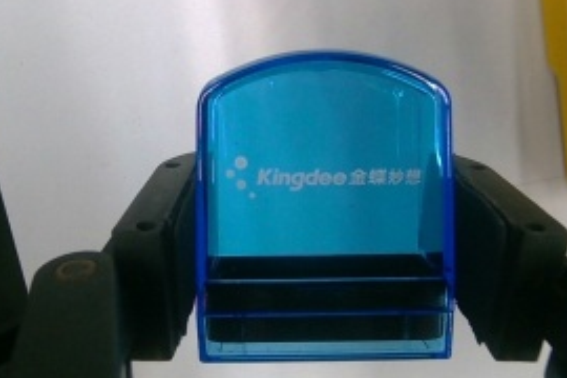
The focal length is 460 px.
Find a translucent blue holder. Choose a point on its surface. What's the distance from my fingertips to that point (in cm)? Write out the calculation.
Where the fingertips would meet: at (318, 202), depth ≈ 11.2 cm
Translucent blue holder: at (324, 181), depth ≈ 8.5 cm
Ahead = object depth - fingertip depth = 8.5 - 11.2 = -2.7 cm
Right of the fingertips ≈ -0.1 cm
Down from the fingertips ≈ -0.6 cm
Distance = √(ahead² + right² + down²) = √((-2.7)² + (-0.1)² + (-0.6)²) = 2.8 cm
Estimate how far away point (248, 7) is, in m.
0.240
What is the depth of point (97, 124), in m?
0.247
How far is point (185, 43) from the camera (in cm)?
24.1
